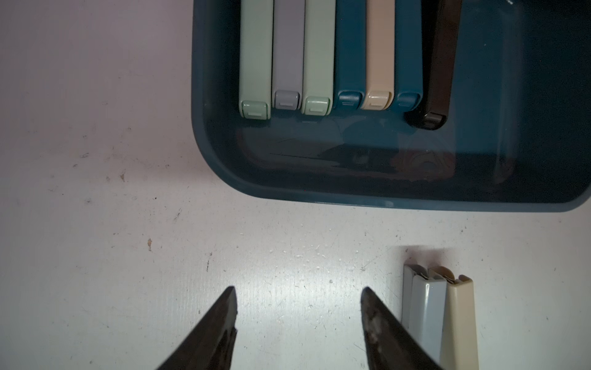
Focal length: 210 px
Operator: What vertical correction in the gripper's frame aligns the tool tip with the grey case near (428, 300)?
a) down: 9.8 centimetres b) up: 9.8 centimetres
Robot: a
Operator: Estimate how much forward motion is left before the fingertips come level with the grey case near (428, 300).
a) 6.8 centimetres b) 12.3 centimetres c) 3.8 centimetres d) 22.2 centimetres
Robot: a
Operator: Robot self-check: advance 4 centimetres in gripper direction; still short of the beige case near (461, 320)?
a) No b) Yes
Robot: b
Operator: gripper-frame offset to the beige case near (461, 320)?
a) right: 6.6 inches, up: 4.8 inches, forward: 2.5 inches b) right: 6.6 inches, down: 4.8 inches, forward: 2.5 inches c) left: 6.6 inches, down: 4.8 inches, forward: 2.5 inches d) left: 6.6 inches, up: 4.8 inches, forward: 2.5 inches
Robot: b
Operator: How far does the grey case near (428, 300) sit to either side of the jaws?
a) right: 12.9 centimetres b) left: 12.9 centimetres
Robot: a
